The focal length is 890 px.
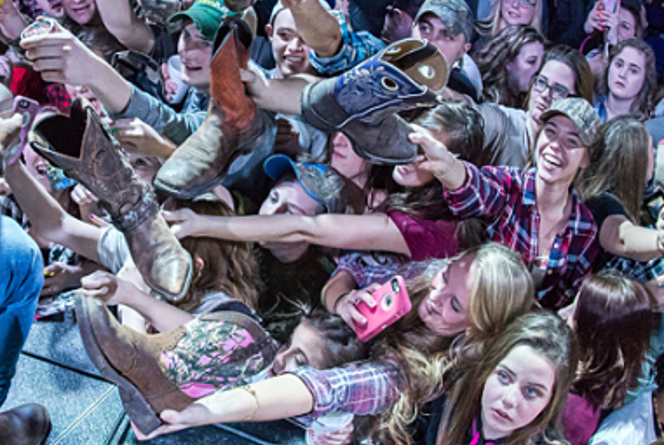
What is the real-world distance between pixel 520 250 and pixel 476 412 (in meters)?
0.43

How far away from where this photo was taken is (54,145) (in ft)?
6.69

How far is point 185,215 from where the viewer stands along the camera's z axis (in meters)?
2.24

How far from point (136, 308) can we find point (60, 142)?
19.3 inches

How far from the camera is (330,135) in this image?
228 cm

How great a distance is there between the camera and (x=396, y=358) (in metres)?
2.34

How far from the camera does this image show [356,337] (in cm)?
236

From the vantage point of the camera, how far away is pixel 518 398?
7.21 ft

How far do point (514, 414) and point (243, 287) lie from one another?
0.77 m

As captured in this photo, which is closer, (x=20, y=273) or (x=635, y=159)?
(x=20, y=273)

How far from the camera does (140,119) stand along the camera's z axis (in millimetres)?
2233

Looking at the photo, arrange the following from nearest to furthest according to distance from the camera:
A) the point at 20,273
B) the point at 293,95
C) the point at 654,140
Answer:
the point at 20,273
the point at 293,95
the point at 654,140

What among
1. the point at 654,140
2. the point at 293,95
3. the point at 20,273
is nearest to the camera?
the point at 20,273

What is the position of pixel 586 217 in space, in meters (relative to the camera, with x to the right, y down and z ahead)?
(0.67, -0.02, 2.40)

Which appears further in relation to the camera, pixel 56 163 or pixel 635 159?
pixel 635 159

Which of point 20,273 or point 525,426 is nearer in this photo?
point 20,273

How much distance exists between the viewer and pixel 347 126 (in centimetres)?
211

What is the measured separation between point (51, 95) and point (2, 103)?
0.34 meters

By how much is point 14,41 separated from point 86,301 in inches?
39.4

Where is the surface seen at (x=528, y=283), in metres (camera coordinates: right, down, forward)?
(0.49, 0.15, 2.26)

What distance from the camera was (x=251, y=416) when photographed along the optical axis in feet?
7.06

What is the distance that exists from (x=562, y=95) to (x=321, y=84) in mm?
946

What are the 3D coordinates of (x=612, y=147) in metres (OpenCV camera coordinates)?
(0.75, -0.20, 2.44)
